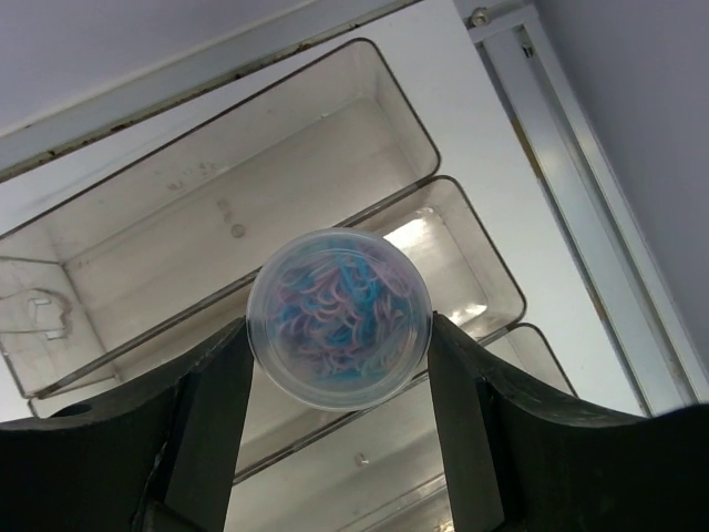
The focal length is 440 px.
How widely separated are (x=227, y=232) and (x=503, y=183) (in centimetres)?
17.2

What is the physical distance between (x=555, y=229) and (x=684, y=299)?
8.8cm

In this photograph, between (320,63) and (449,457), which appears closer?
(449,457)

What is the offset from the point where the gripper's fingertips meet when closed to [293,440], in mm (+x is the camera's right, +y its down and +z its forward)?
(-32, 81, 108)

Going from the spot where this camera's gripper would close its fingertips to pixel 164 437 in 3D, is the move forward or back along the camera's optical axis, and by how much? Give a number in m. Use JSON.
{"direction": "back", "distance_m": 0.070}

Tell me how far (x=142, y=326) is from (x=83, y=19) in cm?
17.0

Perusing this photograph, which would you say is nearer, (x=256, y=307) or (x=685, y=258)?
(x=256, y=307)

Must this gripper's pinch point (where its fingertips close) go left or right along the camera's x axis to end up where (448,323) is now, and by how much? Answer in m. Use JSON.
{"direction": "right", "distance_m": 0.033}

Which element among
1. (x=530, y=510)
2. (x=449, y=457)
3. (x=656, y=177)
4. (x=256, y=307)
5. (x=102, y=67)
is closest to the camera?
(x=530, y=510)

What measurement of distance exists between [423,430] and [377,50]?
0.733 feet

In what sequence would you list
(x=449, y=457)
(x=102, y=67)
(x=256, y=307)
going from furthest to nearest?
(x=102, y=67) → (x=256, y=307) → (x=449, y=457)

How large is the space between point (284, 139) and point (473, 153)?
117 millimetres

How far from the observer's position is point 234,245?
266mm

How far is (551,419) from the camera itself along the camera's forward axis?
62mm

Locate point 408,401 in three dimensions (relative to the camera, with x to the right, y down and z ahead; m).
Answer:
(0.030, 0.078, 0.258)

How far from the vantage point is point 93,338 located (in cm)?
26.1

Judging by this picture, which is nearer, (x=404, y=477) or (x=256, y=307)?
(x=256, y=307)

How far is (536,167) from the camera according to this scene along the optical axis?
0.909 feet

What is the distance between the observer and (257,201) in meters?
0.27

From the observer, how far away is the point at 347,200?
0.873 ft

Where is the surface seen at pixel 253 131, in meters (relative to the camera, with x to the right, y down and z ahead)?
(-0.060, -0.080, 0.253)

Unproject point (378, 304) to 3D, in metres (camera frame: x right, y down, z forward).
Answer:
(0.007, 0.011, 0.143)

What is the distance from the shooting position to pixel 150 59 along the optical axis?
27.4 cm

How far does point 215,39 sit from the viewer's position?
0.917ft

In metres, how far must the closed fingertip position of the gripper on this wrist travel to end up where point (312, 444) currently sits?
0.14

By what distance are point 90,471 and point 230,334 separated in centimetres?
6.7

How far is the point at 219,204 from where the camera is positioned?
0.878ft
